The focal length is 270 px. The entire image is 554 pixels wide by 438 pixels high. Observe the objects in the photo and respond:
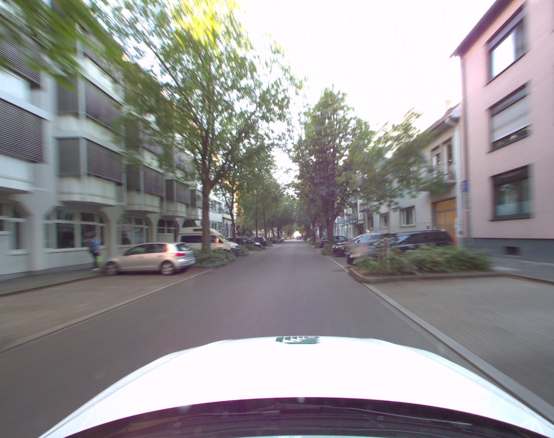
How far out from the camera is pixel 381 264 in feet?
27.6

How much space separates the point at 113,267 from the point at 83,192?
3.82m

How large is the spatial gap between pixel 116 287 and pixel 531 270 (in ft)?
43.7

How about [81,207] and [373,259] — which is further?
[81,207]

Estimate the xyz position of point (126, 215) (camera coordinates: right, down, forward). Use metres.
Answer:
(-9.98, -0.16, 18.69)

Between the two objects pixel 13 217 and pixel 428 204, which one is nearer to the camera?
pixel 13 217

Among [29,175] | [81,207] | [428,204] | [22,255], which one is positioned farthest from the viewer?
[428,204]

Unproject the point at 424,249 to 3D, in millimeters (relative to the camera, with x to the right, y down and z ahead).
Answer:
(5372, 1115, 9351)

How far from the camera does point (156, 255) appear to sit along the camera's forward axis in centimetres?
1227

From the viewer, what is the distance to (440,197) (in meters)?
15.8

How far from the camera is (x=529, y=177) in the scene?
9.63 metres

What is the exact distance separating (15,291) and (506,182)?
18.2 m

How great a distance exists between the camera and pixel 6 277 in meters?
11.1

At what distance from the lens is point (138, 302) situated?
7.14 m

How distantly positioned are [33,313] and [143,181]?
13346mm

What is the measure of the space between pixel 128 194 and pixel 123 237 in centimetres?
481

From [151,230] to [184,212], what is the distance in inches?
144

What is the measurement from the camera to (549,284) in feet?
20.4

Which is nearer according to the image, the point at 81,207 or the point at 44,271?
the point at 44,271

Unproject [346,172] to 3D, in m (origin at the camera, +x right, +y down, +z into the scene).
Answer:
(2.59, -1.68, 9.88)

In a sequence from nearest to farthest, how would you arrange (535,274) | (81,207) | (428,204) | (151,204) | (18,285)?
(535,274)
(18,285)
(81,207)
(428,204)
(151,204)

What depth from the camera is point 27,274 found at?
1184cm

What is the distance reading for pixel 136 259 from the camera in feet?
40.4
